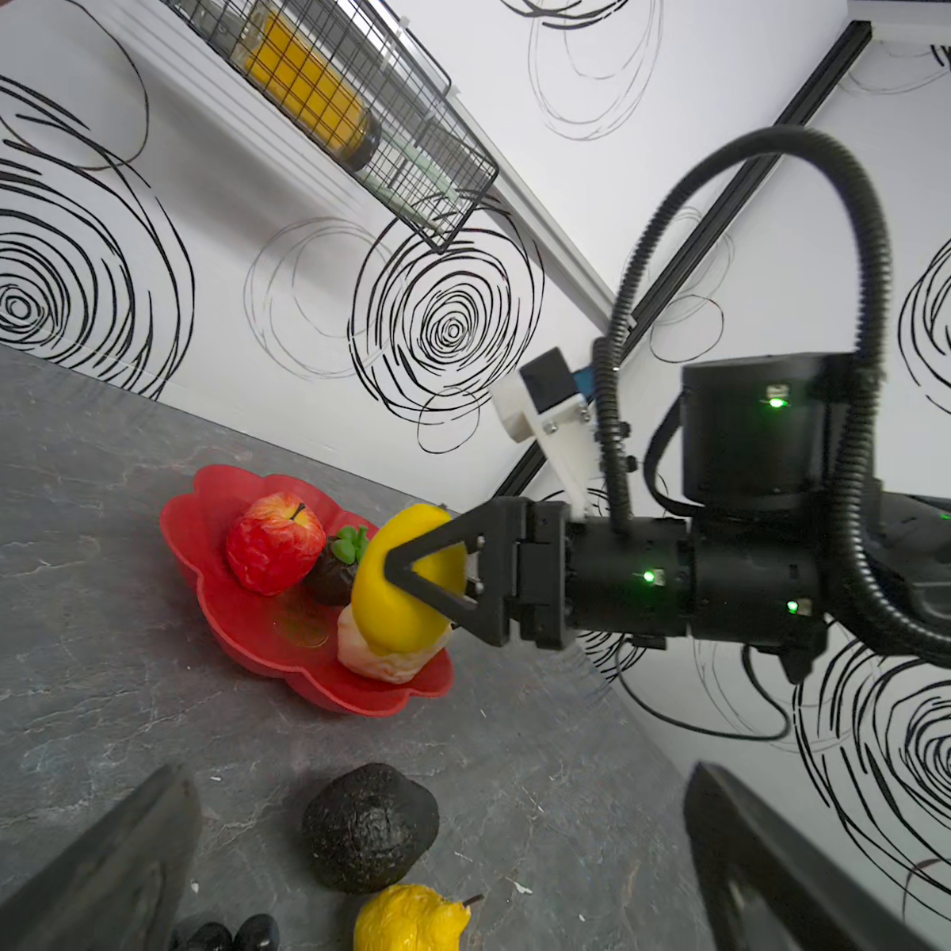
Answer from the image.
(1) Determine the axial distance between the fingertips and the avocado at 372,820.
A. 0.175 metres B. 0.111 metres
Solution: B. 0.111 metres
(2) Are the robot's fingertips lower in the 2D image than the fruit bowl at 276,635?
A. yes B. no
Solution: A. yes
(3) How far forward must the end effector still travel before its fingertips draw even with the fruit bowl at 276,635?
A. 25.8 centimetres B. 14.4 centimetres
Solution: A. 25.8 centimetres
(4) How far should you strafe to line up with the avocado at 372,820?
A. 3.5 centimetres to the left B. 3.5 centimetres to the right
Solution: A. 3.5 centimetres to the left
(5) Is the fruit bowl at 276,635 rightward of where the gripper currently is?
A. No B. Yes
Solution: A. No
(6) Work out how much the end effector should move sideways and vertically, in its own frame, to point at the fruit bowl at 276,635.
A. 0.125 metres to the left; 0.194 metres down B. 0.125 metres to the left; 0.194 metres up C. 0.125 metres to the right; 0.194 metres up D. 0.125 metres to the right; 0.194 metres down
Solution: A. 0.125 metres to the left; 0.194 metres down
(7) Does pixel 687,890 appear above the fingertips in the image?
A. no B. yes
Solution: A. no
